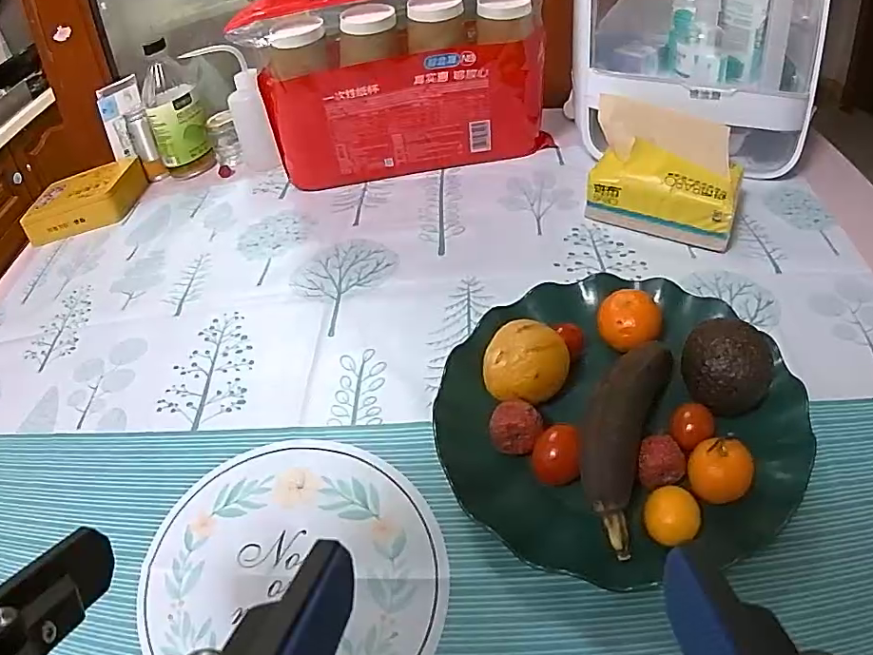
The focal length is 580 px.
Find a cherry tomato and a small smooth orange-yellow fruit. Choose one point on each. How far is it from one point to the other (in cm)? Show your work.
Cherry tomato: pixel (555, 452), depth ≈ 32.3 cm
Small smooth orange-yellow fruit: pixel (524, 357), depth ≈ 34.5 cm
Gap in the image plane ≈ 5.7 cm
Depth gap = 34.5 - 32.3 = 2.2 cm
Distance = sqrt(gap in the image plane^2 + depth gap^2) = sqrt(5.7^2 + 2.2^2) = 6.1 cm
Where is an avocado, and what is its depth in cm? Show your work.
Location: (725, 357)
Edges: (720, 416), (733, 318)
Apparent span = sqrt((733 - 720)^2 + (416 - 318)^2) = 99 px
True span ≈ 6.1 cm
Distance = focal length * true span / apparent span = 580 * 6.1 / 99 = 35.7 cm
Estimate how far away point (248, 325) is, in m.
0.45
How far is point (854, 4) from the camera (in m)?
2.15
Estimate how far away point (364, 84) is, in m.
0.48
